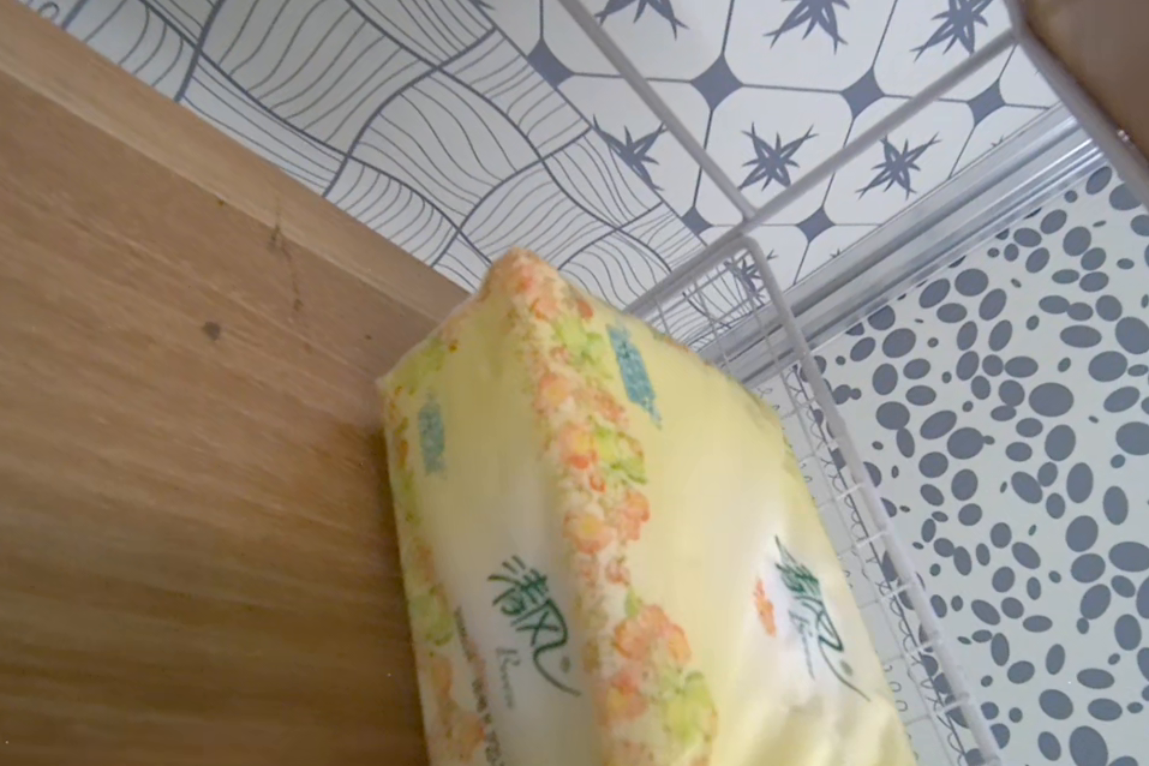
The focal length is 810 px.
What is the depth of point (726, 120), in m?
0.413
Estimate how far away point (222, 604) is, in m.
0.117
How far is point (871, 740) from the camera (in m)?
0.134
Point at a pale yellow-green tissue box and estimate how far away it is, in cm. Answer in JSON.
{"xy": [659, 717], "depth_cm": 10.3}
